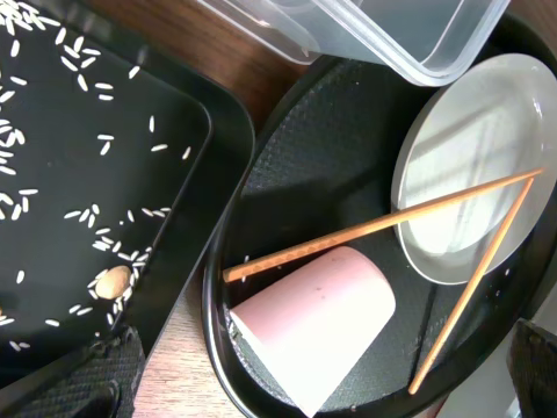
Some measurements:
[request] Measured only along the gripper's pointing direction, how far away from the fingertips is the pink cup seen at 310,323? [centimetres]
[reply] 8.6 centimetres.
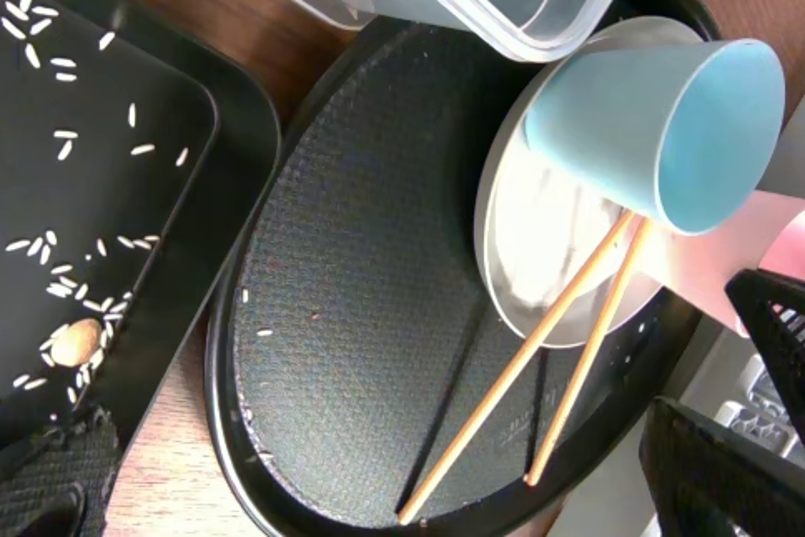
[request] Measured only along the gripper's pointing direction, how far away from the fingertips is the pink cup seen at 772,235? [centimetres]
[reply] 15.8 centimetres.
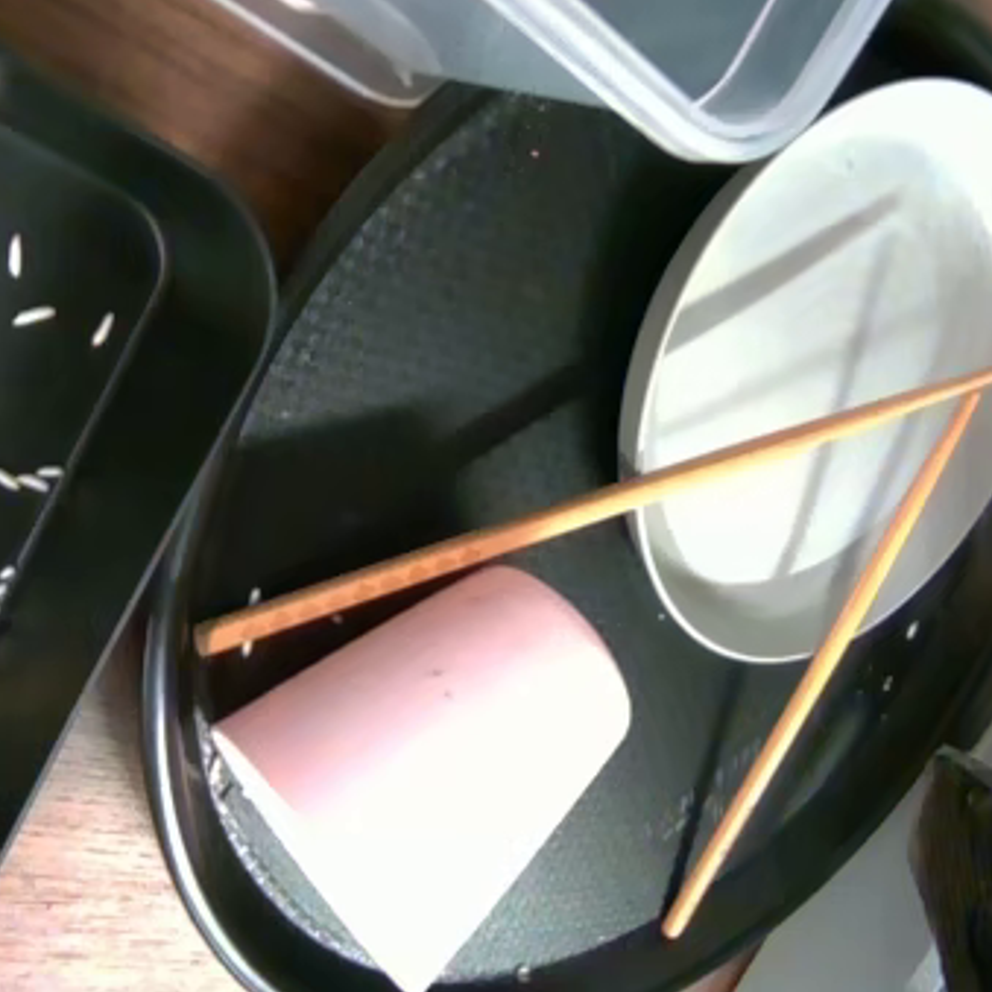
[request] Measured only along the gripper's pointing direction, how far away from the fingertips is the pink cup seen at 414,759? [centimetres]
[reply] 8.5 centimetres.
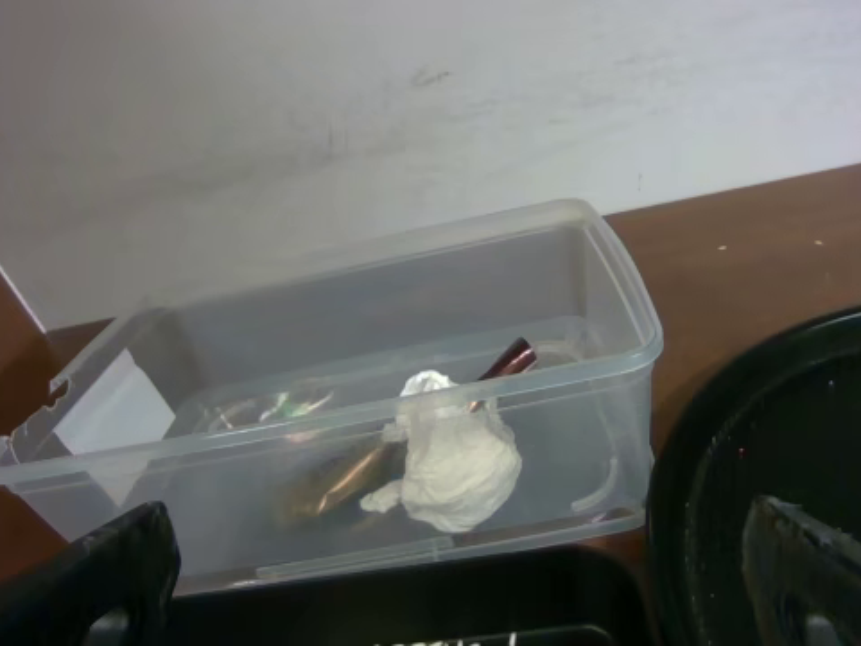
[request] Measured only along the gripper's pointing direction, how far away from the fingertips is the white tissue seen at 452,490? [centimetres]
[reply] 14.4 centimetres.
